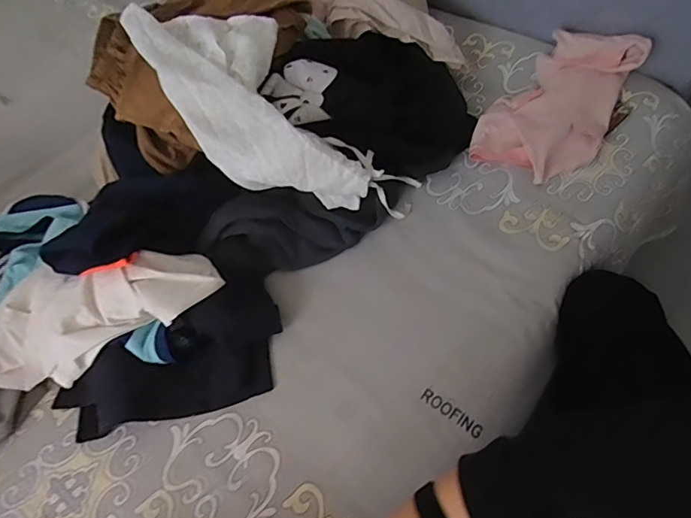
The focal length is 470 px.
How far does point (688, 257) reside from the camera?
3.833 feet

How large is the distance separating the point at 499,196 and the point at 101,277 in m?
0.56

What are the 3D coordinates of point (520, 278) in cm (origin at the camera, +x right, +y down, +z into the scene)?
(24.2, 2.7, 62.0)

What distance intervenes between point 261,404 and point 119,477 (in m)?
0.18

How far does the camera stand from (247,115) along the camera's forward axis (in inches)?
24.88

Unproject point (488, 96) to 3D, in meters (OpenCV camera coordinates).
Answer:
(0.261, -0.293, 0.830)

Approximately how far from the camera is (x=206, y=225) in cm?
71.8

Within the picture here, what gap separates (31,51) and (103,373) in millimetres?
850

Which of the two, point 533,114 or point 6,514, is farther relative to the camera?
point 533,114

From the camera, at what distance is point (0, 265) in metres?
0.79

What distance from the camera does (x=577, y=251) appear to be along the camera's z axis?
2.062 feet

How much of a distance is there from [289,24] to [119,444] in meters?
0.61

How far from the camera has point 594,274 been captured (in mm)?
621

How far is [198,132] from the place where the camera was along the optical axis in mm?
646

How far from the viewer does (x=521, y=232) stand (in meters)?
0.66

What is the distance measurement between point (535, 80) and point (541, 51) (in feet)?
0.23

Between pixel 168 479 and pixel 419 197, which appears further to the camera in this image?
pixel 419 197

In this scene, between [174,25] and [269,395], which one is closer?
[269,395]

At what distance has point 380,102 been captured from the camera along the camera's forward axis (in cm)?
72.1

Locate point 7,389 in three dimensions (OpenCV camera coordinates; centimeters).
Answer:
(-43.3, 17.3, 70.4)

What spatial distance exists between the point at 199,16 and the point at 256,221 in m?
0.29
